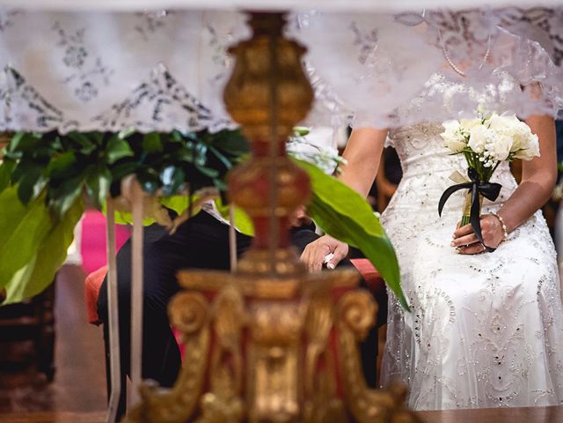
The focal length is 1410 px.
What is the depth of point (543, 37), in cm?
236.3
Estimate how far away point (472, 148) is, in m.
3.43
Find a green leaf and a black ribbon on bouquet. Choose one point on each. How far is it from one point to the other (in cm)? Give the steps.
Green leaf: at (352, 223), depth ≈ 247.5 cm
Black ribbon on bouquet: at (475, 190), depth ≈ 349.5 cm
Offset in the image plane ≈ 36.3 cm
Depth offset = 349.5 - 247.5 = 102.0 cm
Straight-line distance = √(offset in the image plane² + depth offset²) = √(36.3² + 102.0²) = 108.3 cm
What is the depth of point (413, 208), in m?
3.77
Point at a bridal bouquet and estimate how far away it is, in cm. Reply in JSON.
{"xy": [486, 158], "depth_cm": 345.3}
